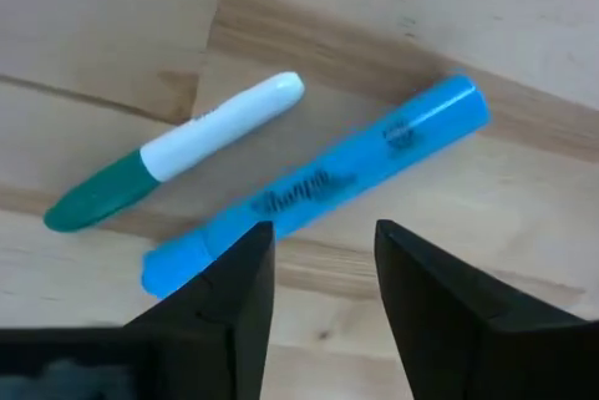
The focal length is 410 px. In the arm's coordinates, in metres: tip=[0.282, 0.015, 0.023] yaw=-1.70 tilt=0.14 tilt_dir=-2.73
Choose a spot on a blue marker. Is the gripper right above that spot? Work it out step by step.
Blue marker: pixel (321, 188)
Spot straight below the gripper: (326, 211)
Offset right in the image ≈ -0.001 m
Offset up in the image ≈ 0.007 m
Image right, in the arm's axes = (cos(yaw), sin(yaw)) = (cos(-1.70), sin(-1.70)) = (-0.129, -0.992)
Image up, in the arm's axes = (-sin(yaw), cos(yaw)) = (0.992, -0.129)
Move = offset right · image right + offset up · image up = -0.001 · (-0.129, -0.992) + 0.007 · (0.992, -0.129) = (0.007, 0.000) m
New position = tip + move = (0.282, 0.015) + (0.007, 0.000) = (0.289, 0.015) m
Distance to move = √(0.007² + 0.000²) = 0.007 m
Lined up (within 0.02 m)? 0.007 < 0.02, so yes
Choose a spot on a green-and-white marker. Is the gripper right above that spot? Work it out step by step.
Green-and-white marker: pixel (178, 156)
Spot straight below the gripper: (326, 211)
Offset right in the image ≈ -0.043 m
Offset up in the image ≈ 0.018 m
Image right, in the arm's axes = (cos(yaw), sin(yaw)) = (cos(-1.70), sin(-1.70)) = (-0.129, -0.992)
Image up, in the arm's axes = (-sin(yaw), cos(yaw)) = (0.992, -0.129)
Move = offset right · image right + offset up · image up = -0.043 · (-0.129, -0.992) + 0.018 · (0.992, -0.129) = (0.023, 0.040) m
New position = tip + move = (0.282, 0.015) + (0.023, 0.040) = (0.305, 0.055) m
Distance to move = √(0.023² + 0.040²) = 0.046 m
Lined up (within 0.02 m)? 0.046 ≥ 0.02, so no
